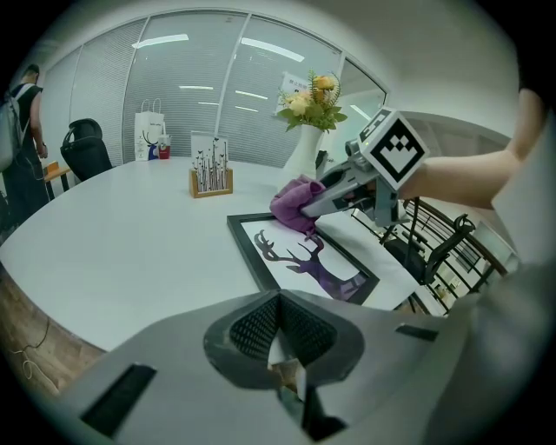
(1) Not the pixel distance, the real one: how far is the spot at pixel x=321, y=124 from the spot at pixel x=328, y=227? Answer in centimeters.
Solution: Approximately 24.2 centimeters
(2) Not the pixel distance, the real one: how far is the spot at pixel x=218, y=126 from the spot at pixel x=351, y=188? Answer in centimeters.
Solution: Approximately 141.9 centimeters
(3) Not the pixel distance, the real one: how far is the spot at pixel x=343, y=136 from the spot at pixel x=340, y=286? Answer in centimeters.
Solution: Approximately 264.6 centimeters
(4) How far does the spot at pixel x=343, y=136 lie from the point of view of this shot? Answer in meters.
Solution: Approximately 1.938 meters
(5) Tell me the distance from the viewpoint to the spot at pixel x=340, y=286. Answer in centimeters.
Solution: Approximately 14.0 centimeters
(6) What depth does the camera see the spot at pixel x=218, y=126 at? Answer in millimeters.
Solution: Approximately 1031 millimeters
